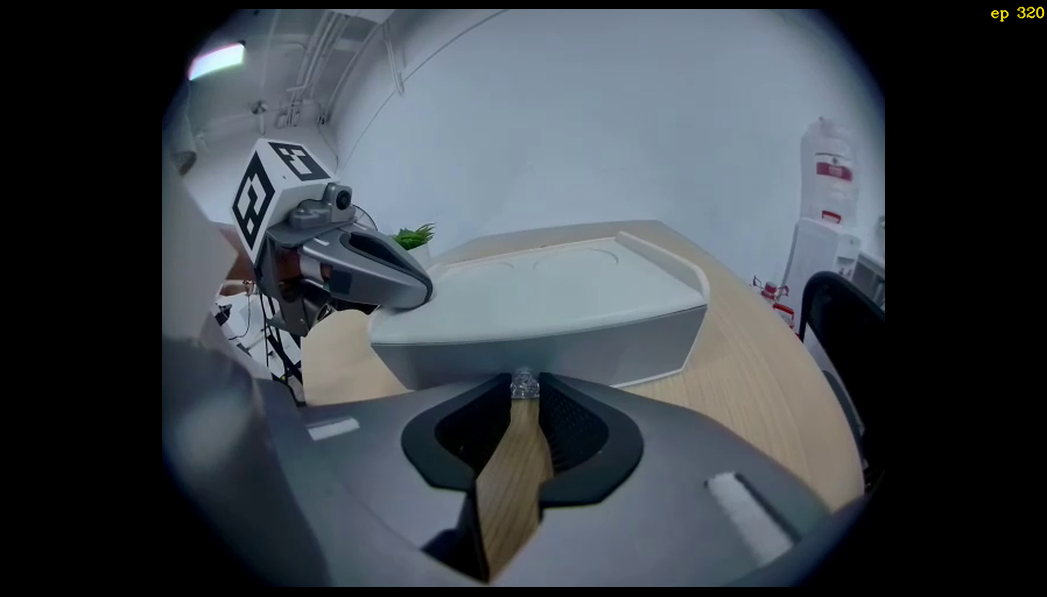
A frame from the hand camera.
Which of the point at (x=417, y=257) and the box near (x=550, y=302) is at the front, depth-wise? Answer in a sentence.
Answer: In the depth comparison of the point at (x=417, y=257) and the box near (x=550, y=302), the closer one is the box near (x=550, y=302).
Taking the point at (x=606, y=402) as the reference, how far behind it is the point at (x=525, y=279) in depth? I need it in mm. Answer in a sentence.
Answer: The point at (x=525, y=279) is more remote from the camera than the point at (x=606, y=402) by 81 mm.
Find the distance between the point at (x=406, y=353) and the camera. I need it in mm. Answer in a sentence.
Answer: Relative to the camera, the point at (x=406, y=353) sits at a depth of 112 mm.
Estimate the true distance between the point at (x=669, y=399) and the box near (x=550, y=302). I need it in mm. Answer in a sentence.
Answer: The estimated distance from the box near (x=550, y=302) to the point at (x=669, y=399) is 113 mm.
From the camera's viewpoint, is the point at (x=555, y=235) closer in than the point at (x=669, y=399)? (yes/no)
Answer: No
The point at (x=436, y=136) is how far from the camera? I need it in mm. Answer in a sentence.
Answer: The point at (x=436, y=136) appears at a camera distance of 771 mm.
